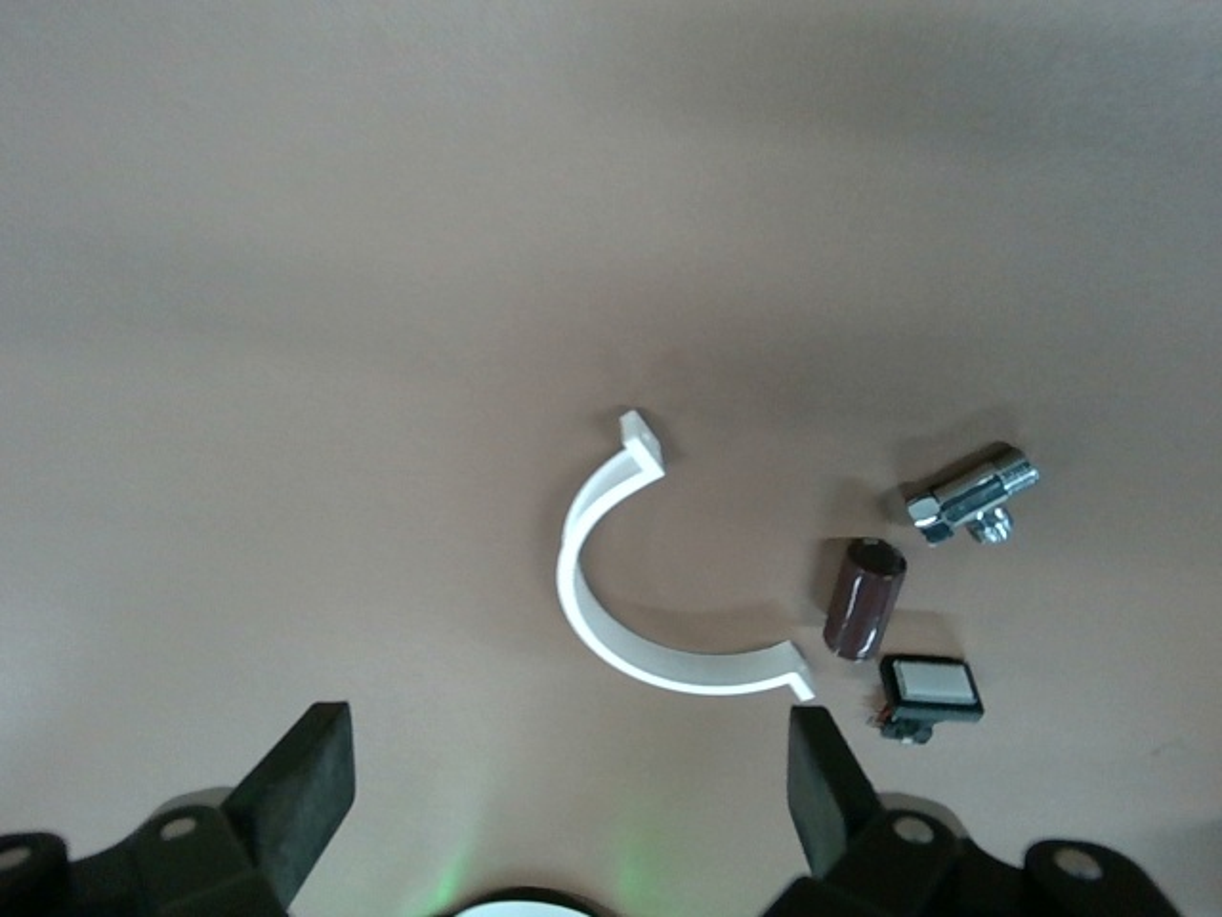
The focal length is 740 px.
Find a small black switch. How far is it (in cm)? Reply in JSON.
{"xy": [928, 688], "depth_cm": 41.0}
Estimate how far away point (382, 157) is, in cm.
28.9
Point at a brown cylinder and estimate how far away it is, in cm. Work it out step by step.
Pixel: (860, 595)
Edges: (843, 658), (882, 541)
Span in pixels = √((882 - 843)² + (658 - 541)²) = 123 px
True span ≈ 6.7 cm
Distance = focal length · true span / span in pixels = 740 · 6.7 / 123 = 40.3 cm
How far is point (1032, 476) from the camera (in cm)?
33.7
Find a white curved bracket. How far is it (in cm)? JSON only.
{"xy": [613, 639], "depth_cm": 40.9}
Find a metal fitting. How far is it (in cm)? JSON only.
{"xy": [969, 495], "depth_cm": 34.6}
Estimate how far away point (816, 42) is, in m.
0.262
